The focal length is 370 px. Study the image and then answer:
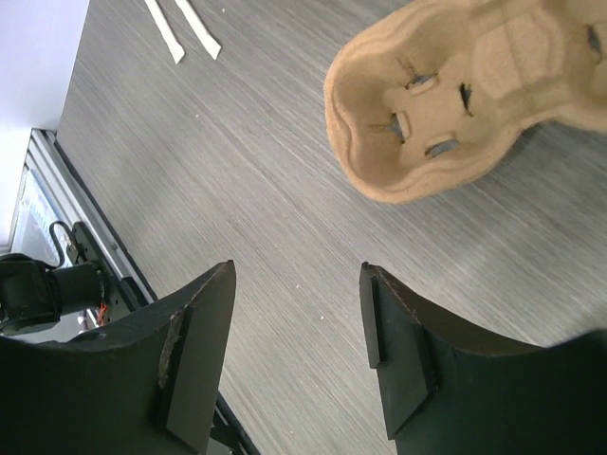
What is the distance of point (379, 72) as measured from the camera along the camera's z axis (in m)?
0.234

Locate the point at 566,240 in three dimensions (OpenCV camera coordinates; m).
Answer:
(0.149, 0.008, 0.209)

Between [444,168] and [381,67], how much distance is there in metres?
0.078

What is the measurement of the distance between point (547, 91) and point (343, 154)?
0.109 meters

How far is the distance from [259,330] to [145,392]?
11.89 inches

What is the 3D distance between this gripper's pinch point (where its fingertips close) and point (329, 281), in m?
0.161

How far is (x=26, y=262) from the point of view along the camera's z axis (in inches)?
17.19

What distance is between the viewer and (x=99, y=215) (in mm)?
524

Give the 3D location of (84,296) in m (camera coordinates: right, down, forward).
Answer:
(-0.291, 0.091, 0.486)

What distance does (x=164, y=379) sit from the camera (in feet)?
0.248

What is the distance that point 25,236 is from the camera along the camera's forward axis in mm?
694

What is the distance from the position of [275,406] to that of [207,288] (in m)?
0.293

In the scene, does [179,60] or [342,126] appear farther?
[179,60]

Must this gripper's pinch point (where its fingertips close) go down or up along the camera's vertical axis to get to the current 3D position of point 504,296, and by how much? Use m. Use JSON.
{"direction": "down", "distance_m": 0.025}

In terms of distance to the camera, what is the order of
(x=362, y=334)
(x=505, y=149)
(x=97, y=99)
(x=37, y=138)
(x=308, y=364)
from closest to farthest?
(x=505, y=149)
(x=362, y=334)
(x=308, y=364)
(x=97, y=99)
(x=37, y=138)

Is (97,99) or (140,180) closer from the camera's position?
(140,180)

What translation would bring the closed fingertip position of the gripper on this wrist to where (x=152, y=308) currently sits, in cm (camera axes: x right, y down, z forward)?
(-3.6, 0.3, -5.6)

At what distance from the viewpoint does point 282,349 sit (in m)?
0.345

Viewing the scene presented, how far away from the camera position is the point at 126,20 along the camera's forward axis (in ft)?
1.438

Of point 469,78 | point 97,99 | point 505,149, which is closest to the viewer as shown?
point 505,149

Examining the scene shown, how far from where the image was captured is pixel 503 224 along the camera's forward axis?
0.228 meters

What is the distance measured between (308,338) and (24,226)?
653 millimetres

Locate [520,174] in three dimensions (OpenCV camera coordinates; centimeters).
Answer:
(12.8, -3.1, 22.0)

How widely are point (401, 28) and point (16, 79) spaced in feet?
2.010

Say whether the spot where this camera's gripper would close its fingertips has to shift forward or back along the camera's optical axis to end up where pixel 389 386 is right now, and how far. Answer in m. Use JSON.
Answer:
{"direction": "back", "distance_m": 0.045}

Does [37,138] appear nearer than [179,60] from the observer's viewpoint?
No

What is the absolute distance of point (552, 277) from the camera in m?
0.215
